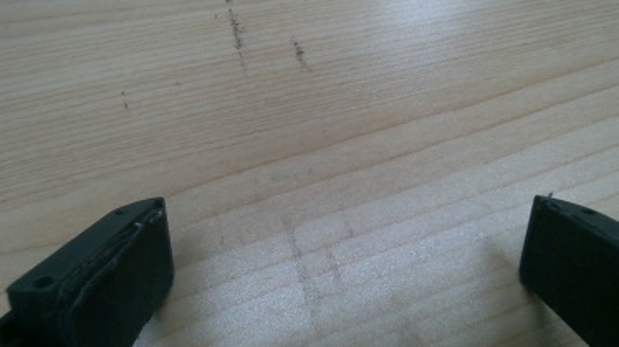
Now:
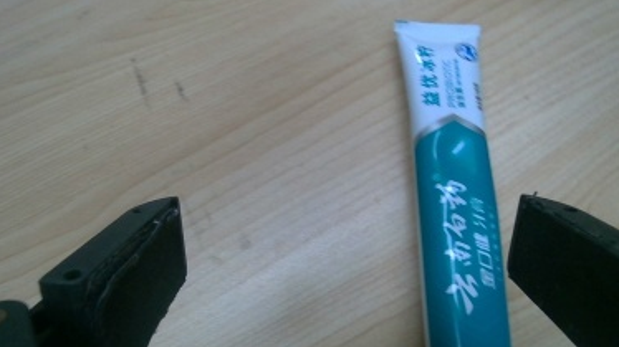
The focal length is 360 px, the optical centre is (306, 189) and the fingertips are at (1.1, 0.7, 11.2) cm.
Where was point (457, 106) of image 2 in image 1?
out of view
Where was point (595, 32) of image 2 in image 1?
out of view
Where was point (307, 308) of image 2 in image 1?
out of view
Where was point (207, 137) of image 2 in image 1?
[341, 131]
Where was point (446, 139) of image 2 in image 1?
out of view
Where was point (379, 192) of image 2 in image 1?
out of view
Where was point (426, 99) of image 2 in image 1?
out of view
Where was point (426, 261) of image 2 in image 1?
out of view
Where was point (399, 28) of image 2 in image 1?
out of view
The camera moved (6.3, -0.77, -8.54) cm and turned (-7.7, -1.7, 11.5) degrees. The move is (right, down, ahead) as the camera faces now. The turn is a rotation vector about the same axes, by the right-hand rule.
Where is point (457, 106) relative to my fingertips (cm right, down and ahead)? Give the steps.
Match in image 1: out of view, so can't triangulate
Estimated depth ≈ 16.6 cm
Right of the camera = (x − centre x) × depth ÷ focal length = (457 − 306) × 16.6 ÷ 360 = 7.0 cm
Down from the camera = (y − centre y) × depth ÷ focal length = (106 − 189) × 16.6 ÷ 360 = -3.8 cm
From the fingertips = (right, down, depth) − fingertips = (7.0, -3.8, 16.6) − (1.1, 0.7, 11.2) = (5.9, -4.5, 5.4) cm
Is that point where the fingertips would close? no
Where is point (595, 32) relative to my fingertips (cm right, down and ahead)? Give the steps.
Match in image 1: out of view, so can't triangulate
Estimated depth ≈ 19.1 cm
Right of the camera ≈ 15.5 cm
Down from the camera ≈ -8.5 cm
From the fingertips = (right, down, depth) − fingertips = (15.5, -8.5, 19.1) − (1.1, 0.7, 11.2) = (14.4, -9.2, 7.9) cm
Is that point where the fingertips would close? no
